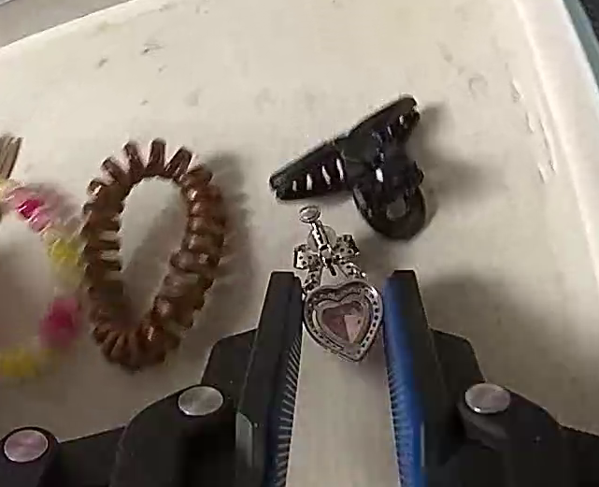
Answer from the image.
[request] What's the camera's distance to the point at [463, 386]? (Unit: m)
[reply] 0.087 m
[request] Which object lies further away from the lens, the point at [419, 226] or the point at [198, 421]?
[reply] The point at [419, 226]
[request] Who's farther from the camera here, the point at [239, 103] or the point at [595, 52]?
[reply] The point at [239, 103]
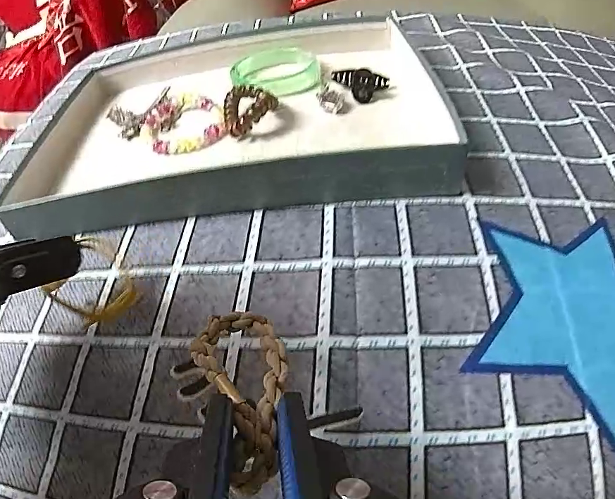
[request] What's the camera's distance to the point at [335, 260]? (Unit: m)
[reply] 0.211 m
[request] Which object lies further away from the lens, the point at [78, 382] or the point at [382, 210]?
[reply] The point at [382, 210]
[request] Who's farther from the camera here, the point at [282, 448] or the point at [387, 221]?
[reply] The point at [387, 221]
